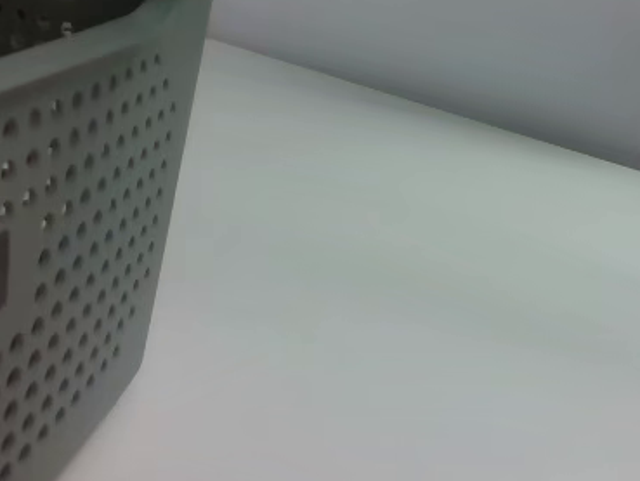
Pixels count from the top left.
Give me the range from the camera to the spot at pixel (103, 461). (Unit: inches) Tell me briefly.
Relative to the camera, the spot at pixel (103, 461) sits at a depth of 14.4 in.

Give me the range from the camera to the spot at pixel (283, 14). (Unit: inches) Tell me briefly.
Relative to the camera, the spot at pixel (283, 14) sits at a depth of 34.0 in.

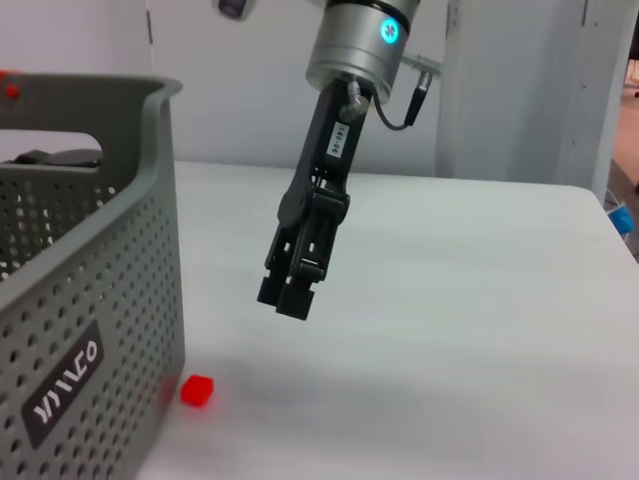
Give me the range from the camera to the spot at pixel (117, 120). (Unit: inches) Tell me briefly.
Relative to the camera, the spot at pixel (117, 120) sits at a depth of 15.2 in.

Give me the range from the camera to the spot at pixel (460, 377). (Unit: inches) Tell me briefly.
Relative to the camera, the spot at pixel (460, 377) sits at a depth of 16.4 in.

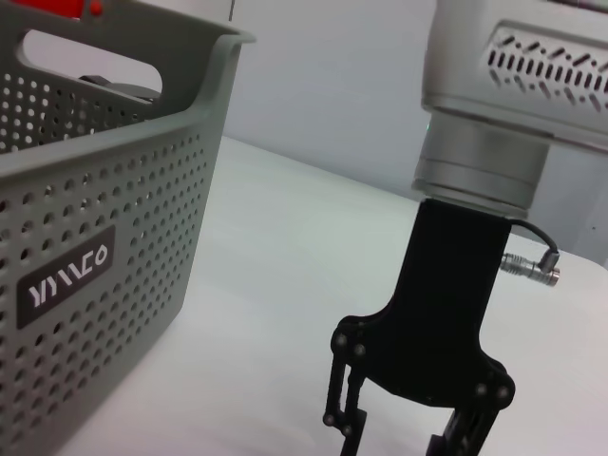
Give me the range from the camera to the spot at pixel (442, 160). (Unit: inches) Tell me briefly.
Relative to the camera, the spot at pixel (442, 160) sits at a depth of 9.3 in.

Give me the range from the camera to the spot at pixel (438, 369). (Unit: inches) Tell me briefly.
Relative to the camera, the spot at pixel (438, 369) sits at a depth of 9.8 in.

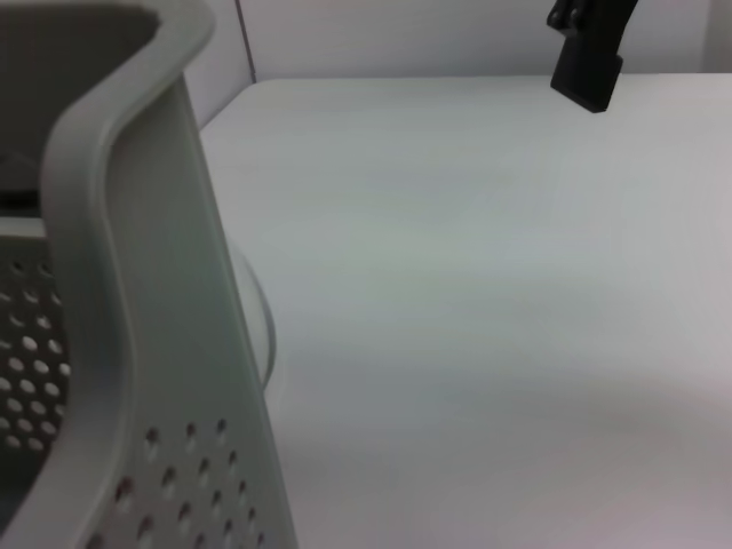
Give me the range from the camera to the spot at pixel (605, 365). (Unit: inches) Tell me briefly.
Relative to the camera, the spot at pixel (605, 365) sits at a depth of 12.1 in.

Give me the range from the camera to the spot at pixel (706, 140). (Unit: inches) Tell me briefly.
Relative to the camera, the spot at pixel (706, 140) sits at a depth of 18.0 in.

